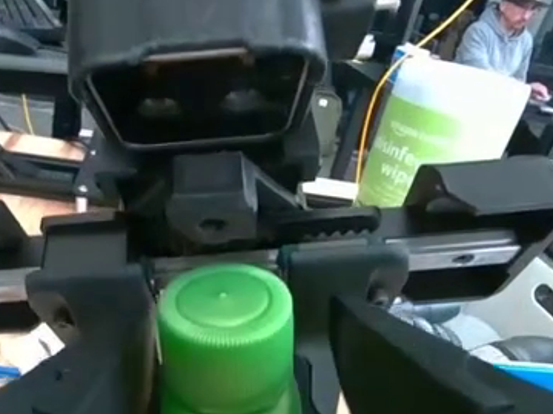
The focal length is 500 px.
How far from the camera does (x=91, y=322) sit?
11.7 cm

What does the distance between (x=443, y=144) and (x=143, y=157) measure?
364 mm

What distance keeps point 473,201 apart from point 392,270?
27 millimetres

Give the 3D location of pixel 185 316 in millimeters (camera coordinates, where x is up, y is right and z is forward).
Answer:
(-18, -15, 79)

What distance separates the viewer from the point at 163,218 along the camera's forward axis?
13.3 centimetres

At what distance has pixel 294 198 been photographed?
5.58 inches

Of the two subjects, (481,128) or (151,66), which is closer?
(151,66)

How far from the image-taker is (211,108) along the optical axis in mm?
112

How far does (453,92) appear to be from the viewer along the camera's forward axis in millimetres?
431

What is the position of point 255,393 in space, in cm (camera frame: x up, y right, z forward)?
(-3.0, -0.3, 7.9)

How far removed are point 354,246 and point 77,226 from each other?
0.07m

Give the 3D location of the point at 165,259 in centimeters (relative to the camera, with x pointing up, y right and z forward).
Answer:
(-1.5, -3.1, 13.7)

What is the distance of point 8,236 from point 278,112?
3.13 inches

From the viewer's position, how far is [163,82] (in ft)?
0.32

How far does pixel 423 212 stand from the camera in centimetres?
14.5

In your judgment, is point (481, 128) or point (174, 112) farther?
point (481, 128)

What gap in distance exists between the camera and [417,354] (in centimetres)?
7.8

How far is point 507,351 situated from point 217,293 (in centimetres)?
36.9

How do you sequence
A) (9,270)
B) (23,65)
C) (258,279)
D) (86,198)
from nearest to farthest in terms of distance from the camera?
(258,279) → (9,270) → (86,198) → (23,65)

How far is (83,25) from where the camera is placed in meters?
0.09

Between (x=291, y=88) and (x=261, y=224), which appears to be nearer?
(x=291, y=88)

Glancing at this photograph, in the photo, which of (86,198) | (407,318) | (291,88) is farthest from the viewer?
(86,198)
